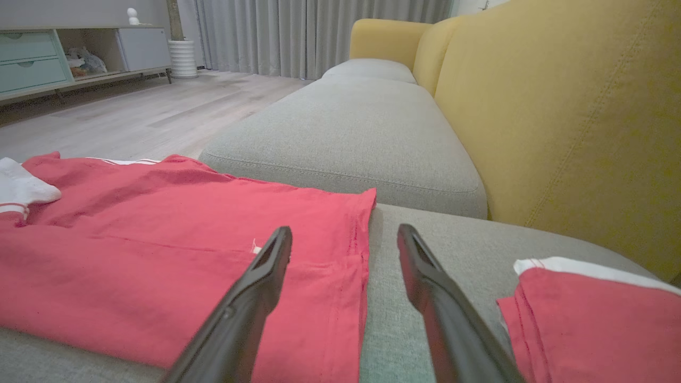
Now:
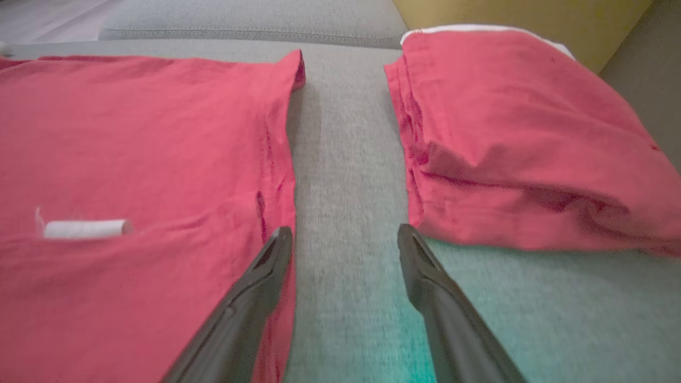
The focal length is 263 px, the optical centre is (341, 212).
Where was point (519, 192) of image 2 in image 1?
out of view
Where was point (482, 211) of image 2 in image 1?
out of view
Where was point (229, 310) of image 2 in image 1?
on the gripper
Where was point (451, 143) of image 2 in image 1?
out of view
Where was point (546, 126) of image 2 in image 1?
out of view
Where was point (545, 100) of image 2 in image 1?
out of view
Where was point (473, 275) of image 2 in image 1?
out of view
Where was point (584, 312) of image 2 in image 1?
out of view
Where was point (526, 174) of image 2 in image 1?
out of view
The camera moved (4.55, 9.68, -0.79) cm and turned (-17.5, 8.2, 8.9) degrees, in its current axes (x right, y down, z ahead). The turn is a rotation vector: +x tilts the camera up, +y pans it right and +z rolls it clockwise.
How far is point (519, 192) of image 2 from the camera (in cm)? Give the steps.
Match in image 1: out of view, so can't triangulate
Depth by eye: about 11.8 cm
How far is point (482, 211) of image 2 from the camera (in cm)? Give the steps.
Match in image 1: out of view, so can't triangulate
Depth by eye: about 11.6 cm
